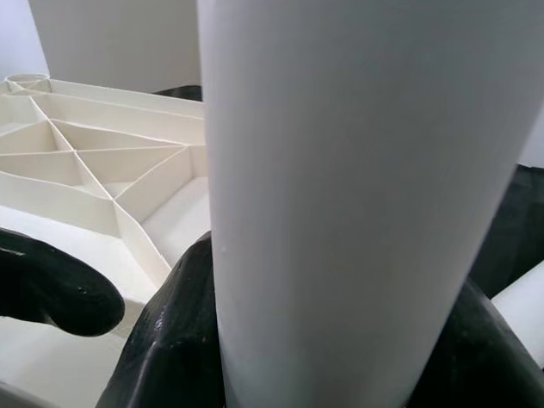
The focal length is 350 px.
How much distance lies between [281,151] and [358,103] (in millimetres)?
12

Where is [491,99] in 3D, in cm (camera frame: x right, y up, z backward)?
(2.8, 1.4, -4.5)

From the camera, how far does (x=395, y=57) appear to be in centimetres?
4.2

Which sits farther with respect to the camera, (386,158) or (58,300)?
(58,300)

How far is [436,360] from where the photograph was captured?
0.059 metres

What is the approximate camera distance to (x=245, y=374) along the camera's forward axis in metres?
0.057

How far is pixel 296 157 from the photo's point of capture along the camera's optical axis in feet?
0.159

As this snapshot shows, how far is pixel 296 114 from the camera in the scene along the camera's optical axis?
1.83 inches

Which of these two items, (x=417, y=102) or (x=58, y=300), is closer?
(x=417, y=102)

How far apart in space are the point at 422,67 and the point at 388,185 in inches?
0.62

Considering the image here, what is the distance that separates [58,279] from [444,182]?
11.6 cm

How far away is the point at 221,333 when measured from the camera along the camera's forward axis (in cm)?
5.8

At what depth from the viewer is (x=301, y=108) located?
0.151 ft

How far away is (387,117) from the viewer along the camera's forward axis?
4.5 cm

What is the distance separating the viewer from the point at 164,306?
0.200ft

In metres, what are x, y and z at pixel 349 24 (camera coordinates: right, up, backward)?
(0.009, 0.021, -0.041)

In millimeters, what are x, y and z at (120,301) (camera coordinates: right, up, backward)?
(-52, -33, -120)

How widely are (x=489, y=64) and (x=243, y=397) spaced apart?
0.061 meters
